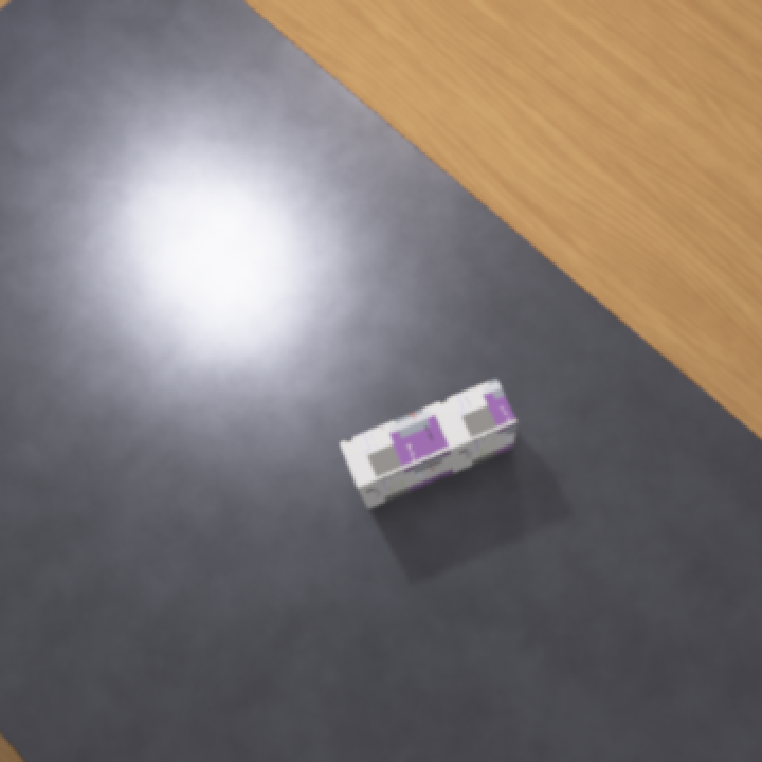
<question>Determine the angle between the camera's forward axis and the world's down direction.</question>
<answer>19 degrees</answer>
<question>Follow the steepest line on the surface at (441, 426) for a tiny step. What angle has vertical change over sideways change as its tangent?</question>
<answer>0 degrees</answer>
